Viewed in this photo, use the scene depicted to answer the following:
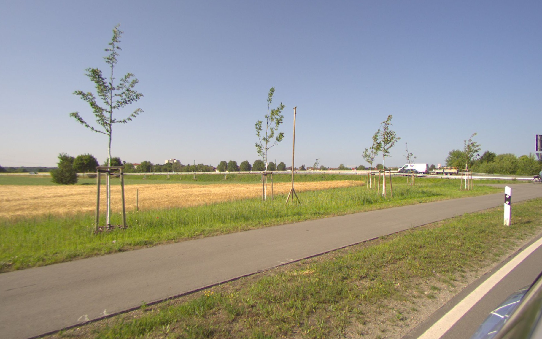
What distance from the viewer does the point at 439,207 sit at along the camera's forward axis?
12971 mm

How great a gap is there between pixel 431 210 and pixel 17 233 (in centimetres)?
1431

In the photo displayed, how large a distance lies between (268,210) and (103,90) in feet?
22.6

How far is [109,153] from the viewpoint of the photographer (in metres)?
8.44

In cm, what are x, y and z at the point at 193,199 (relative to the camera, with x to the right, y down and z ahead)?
(-470, 175, 1778)

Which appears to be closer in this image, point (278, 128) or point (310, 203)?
point (310, 203)

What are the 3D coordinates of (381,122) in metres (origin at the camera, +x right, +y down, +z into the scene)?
(6.77, -2.75, 18.17)

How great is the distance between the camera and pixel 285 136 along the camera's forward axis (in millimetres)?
17643

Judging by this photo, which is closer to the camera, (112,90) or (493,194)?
(112,90)

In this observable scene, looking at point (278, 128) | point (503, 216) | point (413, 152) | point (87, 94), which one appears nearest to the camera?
point (87, 94)

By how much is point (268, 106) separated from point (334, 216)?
8.59 meters

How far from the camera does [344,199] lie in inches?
618

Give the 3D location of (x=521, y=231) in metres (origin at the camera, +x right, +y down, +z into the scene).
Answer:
(5.99, 1.42, 7.20)

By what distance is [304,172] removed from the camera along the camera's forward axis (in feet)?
228

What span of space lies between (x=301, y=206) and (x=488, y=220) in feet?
21.3

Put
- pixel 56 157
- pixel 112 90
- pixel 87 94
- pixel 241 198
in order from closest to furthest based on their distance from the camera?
pixel 87 94 < pixel 112 90 < pixel 241 198 < pixel 56 157

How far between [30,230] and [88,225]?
1.52 m

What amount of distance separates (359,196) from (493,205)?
5.74 meters

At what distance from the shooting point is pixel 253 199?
17414mm

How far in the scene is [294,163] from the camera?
44.9ft

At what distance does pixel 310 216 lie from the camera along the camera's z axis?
1079 centimetres

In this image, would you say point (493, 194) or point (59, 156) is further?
point (59, 156)

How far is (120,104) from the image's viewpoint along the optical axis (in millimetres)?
8677
